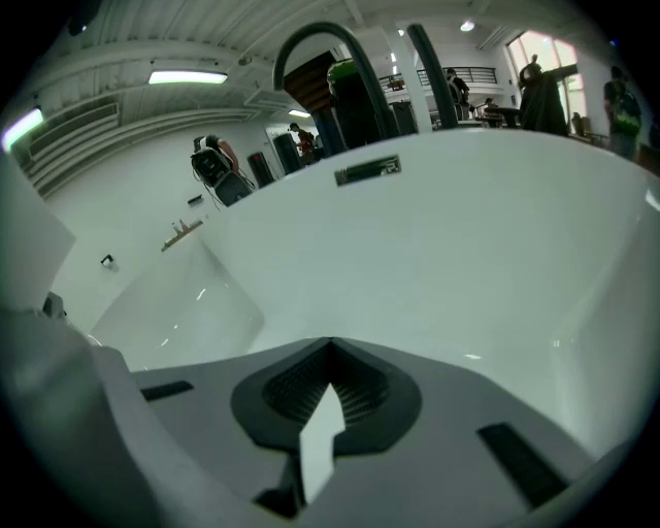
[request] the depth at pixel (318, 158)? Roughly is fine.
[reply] 224 cm
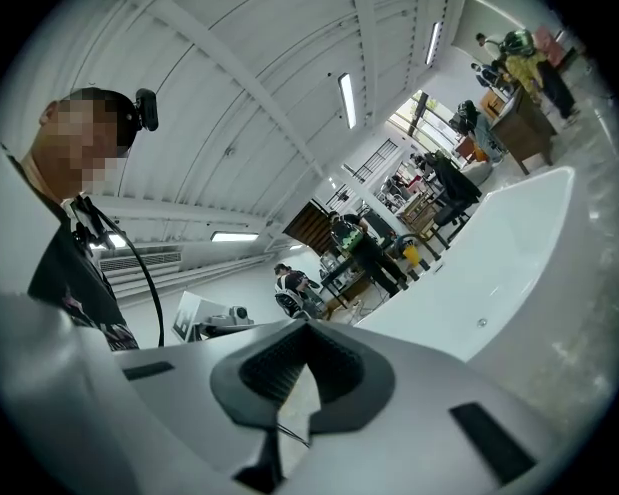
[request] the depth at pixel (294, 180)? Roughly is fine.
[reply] 307 cm
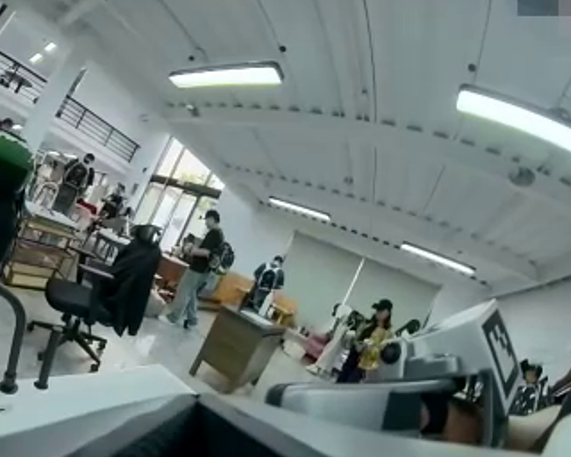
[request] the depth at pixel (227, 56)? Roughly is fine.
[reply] 230 cm
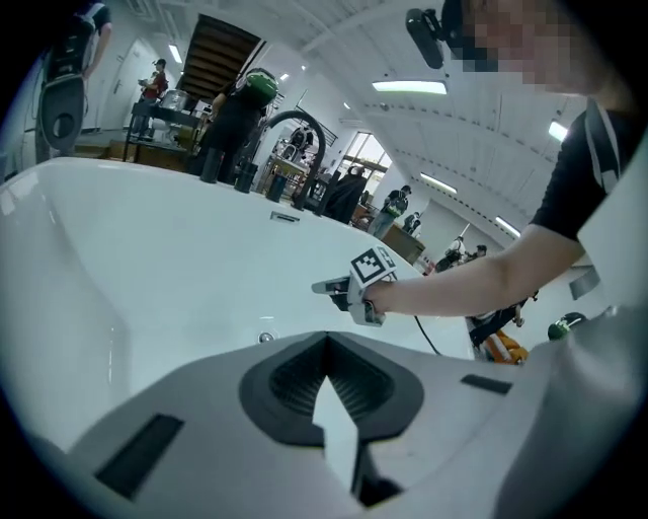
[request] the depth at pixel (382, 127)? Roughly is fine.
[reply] 299 cm
